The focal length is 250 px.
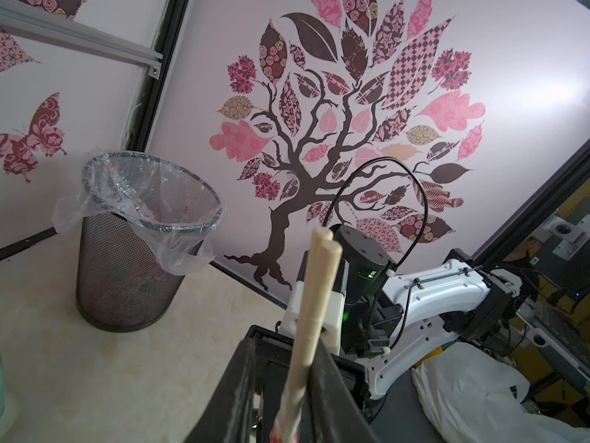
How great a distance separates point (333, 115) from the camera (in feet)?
2.174

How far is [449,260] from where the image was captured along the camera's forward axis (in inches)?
16.95

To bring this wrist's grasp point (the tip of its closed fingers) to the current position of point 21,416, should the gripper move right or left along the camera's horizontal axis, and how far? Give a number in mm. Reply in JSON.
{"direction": "left", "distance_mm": 373}

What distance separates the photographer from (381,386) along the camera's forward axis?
0.475m

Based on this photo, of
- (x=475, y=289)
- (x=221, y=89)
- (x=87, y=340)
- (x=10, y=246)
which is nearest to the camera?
(x=475, y=289)

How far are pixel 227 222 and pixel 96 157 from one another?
0.433 meters

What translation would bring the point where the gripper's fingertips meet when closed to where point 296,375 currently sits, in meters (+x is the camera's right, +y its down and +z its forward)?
(0.007, -0.002, -0.017)

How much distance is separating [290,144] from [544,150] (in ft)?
2.061

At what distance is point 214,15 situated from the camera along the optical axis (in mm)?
607

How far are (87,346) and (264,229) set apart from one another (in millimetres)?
498

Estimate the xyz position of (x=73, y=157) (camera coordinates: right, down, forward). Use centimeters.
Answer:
(-54.0, -14.7, 55.9)

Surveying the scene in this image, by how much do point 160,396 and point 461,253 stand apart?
22.52 inches

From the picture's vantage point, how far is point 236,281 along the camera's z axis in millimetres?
766

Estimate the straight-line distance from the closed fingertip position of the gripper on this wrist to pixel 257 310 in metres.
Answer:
0.659

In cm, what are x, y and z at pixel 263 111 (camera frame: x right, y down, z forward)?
(-8.8, -28.8, 67.4)

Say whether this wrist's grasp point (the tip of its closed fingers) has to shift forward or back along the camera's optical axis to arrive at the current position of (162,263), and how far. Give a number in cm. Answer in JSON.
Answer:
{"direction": "forward", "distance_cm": 29.8}

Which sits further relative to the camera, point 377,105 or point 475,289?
point 377,105

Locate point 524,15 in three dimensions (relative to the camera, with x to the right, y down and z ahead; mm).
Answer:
(497, -421, 560)

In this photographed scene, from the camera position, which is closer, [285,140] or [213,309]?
[213,309]

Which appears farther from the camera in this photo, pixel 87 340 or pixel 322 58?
pixel 322 58

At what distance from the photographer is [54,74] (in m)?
0.428

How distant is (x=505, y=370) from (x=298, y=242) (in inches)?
25.42

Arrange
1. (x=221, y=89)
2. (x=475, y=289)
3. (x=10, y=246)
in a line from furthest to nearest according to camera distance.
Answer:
(x=221, y=89)
(x=10, y=246)
(x=475, y=289)

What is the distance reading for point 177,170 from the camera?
1.742 ft

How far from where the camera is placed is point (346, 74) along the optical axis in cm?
62.9

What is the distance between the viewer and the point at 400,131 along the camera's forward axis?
66.4cm

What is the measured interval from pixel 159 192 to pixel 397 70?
0.631 meters
